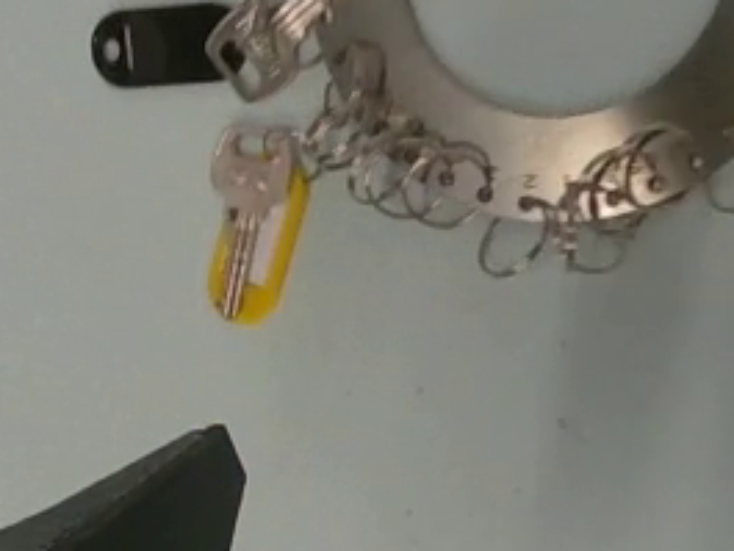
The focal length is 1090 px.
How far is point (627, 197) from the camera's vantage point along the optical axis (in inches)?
10.52

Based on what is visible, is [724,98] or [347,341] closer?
[724,98]

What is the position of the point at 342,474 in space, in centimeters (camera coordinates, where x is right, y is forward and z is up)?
(-0.6, 29.9, -5.5)

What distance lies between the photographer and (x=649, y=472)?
26.5 centimetres

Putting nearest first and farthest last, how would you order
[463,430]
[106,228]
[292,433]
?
[463,430] → [292,433] → [106,228]

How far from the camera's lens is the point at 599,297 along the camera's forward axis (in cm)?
27.1

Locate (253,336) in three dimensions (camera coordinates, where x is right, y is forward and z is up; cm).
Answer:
(-3.1, 31.0, -1.7)

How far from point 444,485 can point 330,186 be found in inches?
3.40

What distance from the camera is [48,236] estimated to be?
1.105 feet

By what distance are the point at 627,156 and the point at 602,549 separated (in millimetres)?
101

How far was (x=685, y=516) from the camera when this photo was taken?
26.1 centimetres

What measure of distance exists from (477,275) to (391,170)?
3.7 centimetres

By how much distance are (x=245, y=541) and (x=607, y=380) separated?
114mm

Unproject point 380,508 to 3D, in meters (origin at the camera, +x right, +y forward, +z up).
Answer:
(0.004, 0.295, -0.063)

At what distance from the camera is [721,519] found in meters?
0.258

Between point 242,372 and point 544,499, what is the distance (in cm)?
9.2

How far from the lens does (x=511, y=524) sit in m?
0.280

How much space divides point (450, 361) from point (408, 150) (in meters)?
0.057

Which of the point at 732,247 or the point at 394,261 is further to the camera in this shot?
the point at 394,261

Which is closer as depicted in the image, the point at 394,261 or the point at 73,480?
the point at 394,261

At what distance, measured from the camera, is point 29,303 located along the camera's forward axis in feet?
1.114

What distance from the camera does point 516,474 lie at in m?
0.279

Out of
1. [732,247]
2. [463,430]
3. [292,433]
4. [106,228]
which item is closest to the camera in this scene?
[732,247]
